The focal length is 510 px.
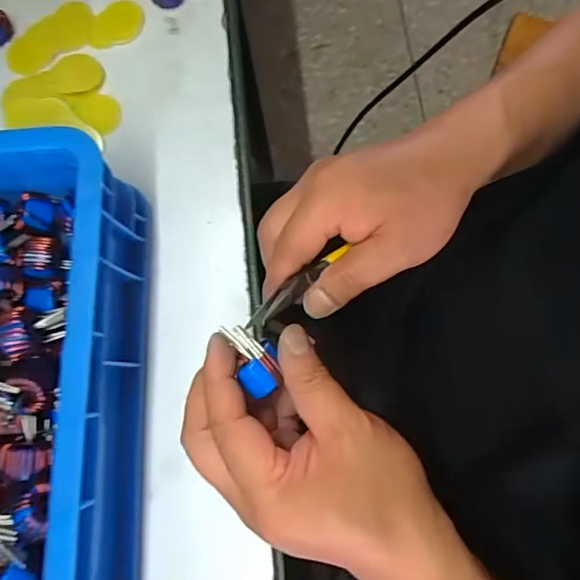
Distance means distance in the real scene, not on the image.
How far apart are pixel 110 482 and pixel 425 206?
0.251 meters

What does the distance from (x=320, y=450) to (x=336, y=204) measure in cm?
12.1

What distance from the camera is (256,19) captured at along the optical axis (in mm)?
1234

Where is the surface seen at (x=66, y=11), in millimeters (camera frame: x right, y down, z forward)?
(-193, -242, 421)

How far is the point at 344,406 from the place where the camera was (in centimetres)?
25.4

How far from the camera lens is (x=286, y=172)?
3.976 ft

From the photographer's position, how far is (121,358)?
349 millimetres

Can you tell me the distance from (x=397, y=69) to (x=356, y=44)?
12.7 centimetres

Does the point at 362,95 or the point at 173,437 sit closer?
the point at 173,437

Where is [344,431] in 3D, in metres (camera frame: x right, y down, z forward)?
(0.026, 0.065, 0.247)

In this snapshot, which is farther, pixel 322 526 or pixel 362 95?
pixel 362 95

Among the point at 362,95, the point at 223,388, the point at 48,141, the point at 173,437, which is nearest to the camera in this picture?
the point at 223,388

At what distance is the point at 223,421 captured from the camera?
24.5cm

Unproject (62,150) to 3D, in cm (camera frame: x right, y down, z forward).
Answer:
(-13.6, -8.5, 30.1)

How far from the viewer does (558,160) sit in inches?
11.77

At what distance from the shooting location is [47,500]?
0.309m

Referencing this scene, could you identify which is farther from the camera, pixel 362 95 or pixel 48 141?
pixel 362 95

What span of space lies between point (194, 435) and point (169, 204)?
195 millimetres

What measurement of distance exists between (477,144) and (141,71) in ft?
0.943

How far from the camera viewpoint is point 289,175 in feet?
3.964

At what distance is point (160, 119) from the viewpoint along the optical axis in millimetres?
409

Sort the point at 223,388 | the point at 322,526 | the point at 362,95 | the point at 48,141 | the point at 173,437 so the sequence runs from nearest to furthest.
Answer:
the point at 322,526 < the point at 223,388 < the point at 48,141 < the point at 173,437 < the point at 362,95

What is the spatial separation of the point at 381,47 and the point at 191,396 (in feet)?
4.071
